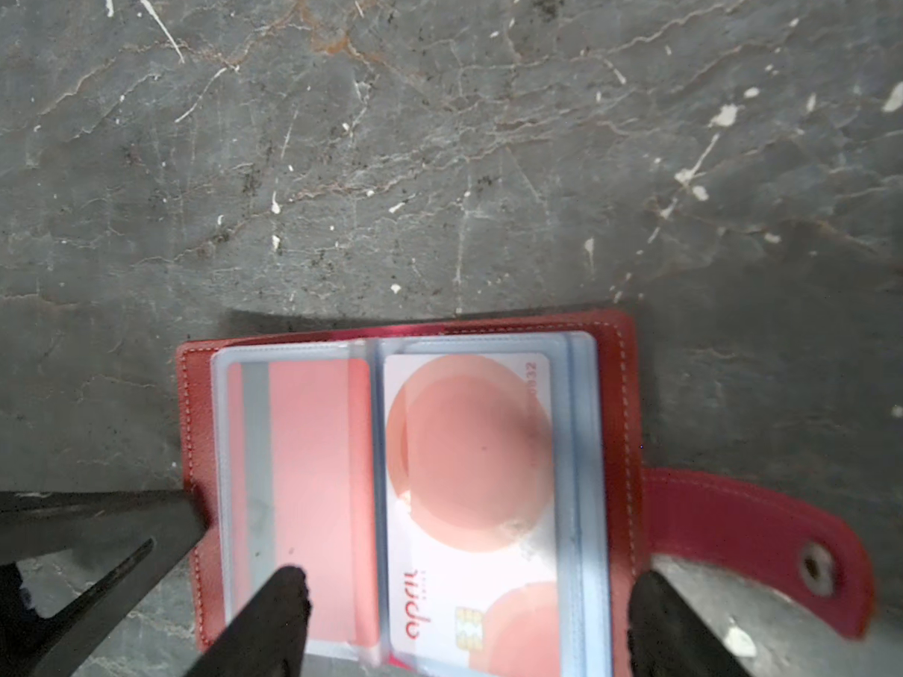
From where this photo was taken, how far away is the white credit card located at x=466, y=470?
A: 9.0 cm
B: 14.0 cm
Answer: B
